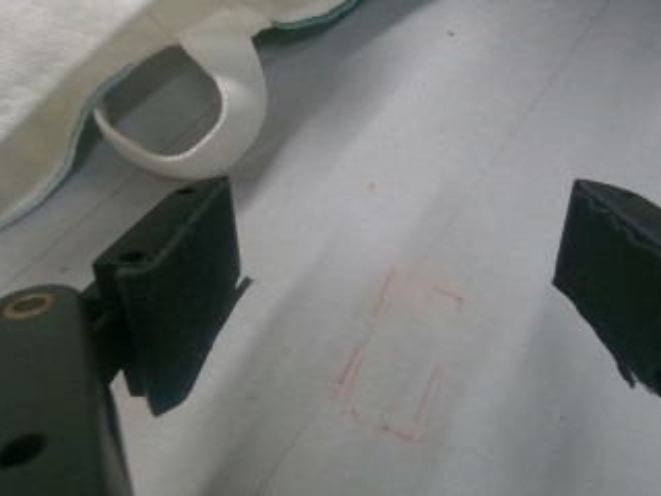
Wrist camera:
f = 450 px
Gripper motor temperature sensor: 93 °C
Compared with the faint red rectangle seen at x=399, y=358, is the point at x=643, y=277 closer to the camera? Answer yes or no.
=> yes
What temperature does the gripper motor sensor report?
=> It reports 93 °C.
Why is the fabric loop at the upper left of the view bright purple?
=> It is white, not purple.
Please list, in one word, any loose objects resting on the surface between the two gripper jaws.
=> None
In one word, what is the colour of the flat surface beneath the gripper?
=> Grey
